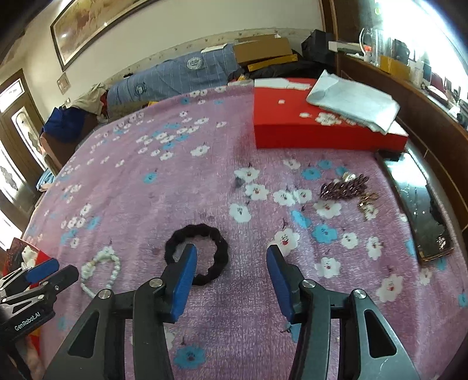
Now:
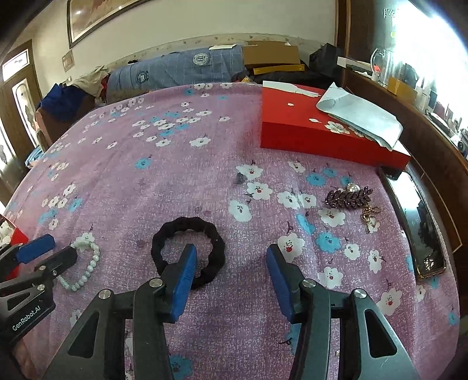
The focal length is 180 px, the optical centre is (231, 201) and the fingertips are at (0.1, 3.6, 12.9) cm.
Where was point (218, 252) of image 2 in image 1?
[222, 252]
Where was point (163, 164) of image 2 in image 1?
[168, 176]
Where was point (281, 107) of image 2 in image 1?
[272, 106]
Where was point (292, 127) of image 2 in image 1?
[283, 126]
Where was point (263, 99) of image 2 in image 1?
[254, 100]
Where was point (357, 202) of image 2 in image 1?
[353, 191]
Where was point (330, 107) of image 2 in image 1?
[320, 99]
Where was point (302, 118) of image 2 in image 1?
[293, 115]
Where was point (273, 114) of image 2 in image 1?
[264, 115]
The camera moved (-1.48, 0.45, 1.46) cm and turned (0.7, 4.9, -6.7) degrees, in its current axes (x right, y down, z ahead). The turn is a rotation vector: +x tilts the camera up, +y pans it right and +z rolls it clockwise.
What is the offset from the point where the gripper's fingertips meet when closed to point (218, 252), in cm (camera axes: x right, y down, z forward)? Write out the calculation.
Same point in image 1: (222, 252)
Lens distortion: small
Without the rotation = (222, 252) rotated by (-0.7, -4.9, 6.7) degrees = (200, 253)
Parallax in x = 200 - 218 = -18 px
Pixels from centre = 200 - 231 = -31 px
Depth = (focal length * move right - pixels from centre * move ahead) / parallax = (180 * (-1.48) - (-31) * 1.46) / (-18) = (-266.4 - (-45.26)) / (-18) = -221.14 / (-18) = 12.3 cm
Right of the camera = (x - centre x) * depth / focal length = (218 - 231) * 12.3 / 180 = -0.9 cm
Down from the camera = (y - centre y) * depth / focal length = (252 - 201) * 12.3 / 180 = 3.5 cm
Offset = (right, down, depth) - fingertips = (-0.9, 3.5, 12.3) - (0.1, 3.6, 12.9) = (-1.0, -0.1, -0.6) cm
Would closing now pinch that exact spot? yes
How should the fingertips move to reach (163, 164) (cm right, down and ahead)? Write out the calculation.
Same point in image 1: (168, 176)
Lens distortion: small
Without the rotation = (168, 176) rotated by (-0.7, -4.9, 6.7) degrees = (154, 169)
Parallax in x = 154 - 163 = -9 px, too small to triangulate
Estimated depth ~ 19.6 cm
Right of the camera ~ -7.9 cm
Down from the camera ~ -4.3 cm
Offset = (right, down, depth) - fingertips = (-7.9, -4.3, 19.6) - (0.1, 3.6, 12.9) = (-8.0, -7.9, 6.7) cm
Would closing now pinch that exact spot? no
